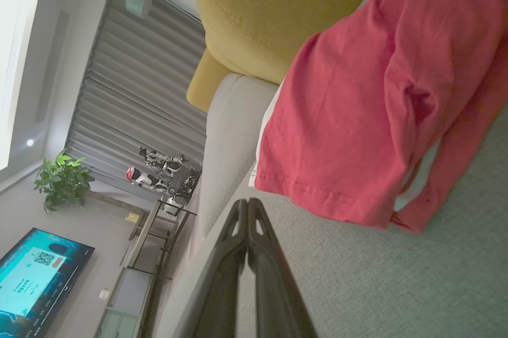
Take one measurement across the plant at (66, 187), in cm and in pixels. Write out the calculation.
Real span ≈ 66.1 cm
Opposite edges: (53, 161), (74, 203)
Apparent span = √((74 - 53)² + (203 - 161)²) = 47 px
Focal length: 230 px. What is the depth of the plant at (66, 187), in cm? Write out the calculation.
Depth = focal length × real span / apparent span = 230 × 66.1 / 47 = 323.5 cm
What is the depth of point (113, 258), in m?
2.88
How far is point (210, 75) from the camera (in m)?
2.71
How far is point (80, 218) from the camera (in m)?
3.13
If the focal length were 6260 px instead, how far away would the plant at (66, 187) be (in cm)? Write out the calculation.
Depth = focal length × real span / apparent span = 6260 × 66.1 / 47 = 8804.0 cm
